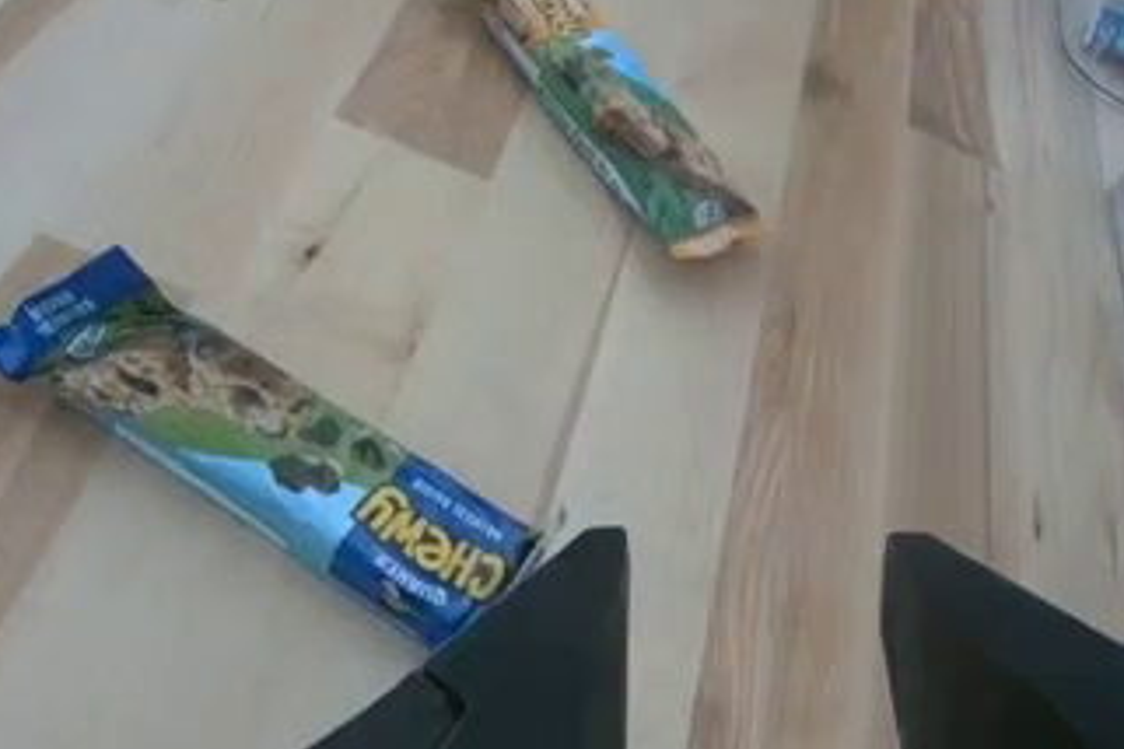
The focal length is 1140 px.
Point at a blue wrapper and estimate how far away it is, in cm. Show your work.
Position in the image: (362, 509)
Edges: (218, 499), (297, 384)
Span in the image = √((297 − 218)² + (499 − 384)²) = 140 px
Actual span ≈ 2.9 cm
Depth = focal length × actual span ÷ span in the image = 1140 × 2.9 ÷ 140 = 23.6 cm
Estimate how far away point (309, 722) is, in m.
0.224
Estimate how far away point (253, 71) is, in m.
0.318
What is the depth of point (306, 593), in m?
0.239
